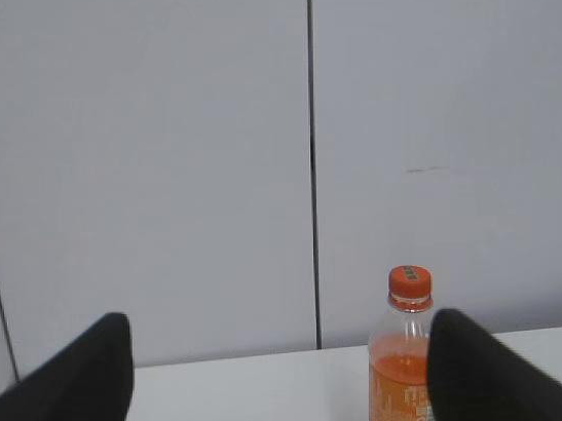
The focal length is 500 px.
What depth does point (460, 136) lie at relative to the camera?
2.064ft

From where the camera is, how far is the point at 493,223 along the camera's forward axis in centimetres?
67.3

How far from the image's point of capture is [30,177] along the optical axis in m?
0.591

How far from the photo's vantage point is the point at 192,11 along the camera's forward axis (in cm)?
54.8

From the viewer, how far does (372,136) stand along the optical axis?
616 millimetres

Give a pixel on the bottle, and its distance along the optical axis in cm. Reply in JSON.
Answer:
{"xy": [403, 390], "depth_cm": 36.7}

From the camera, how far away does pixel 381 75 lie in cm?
59.2

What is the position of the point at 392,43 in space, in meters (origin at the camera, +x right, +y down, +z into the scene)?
(0.128, -0.192, 0.582)

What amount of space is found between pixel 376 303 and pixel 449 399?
1.980 feet

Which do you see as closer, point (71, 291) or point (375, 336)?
point (375, 336)

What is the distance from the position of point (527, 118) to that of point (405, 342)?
0.397 metres

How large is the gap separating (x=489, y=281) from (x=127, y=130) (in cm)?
51.3

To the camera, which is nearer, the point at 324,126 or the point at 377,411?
the point at 377,411

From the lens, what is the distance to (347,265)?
0.670m

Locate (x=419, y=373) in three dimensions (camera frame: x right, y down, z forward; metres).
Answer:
(0.097, 0.114, 0.363)

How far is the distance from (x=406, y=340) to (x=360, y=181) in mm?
296

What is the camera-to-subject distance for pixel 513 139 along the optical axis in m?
0.637

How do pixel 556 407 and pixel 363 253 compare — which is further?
pixel 363 253
